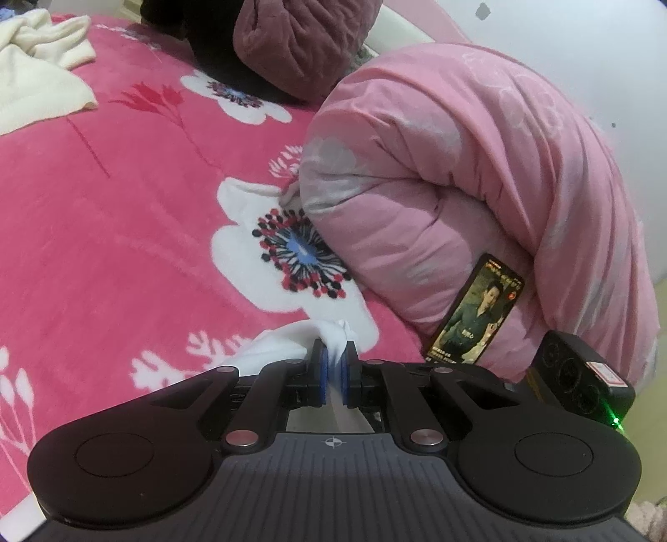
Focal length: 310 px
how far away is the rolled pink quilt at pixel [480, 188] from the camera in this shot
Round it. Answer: Approx. 0.29 meters
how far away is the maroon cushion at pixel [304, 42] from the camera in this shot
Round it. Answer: Approx. 0.49 meters
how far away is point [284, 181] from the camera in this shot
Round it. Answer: Approx. 0.40 meters
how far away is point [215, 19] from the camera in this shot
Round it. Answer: Approx. 0.42 meters
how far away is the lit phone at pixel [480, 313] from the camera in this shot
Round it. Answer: Approx. 0.34 meters
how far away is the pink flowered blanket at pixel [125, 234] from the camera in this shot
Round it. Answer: Approx. 0.20 meters
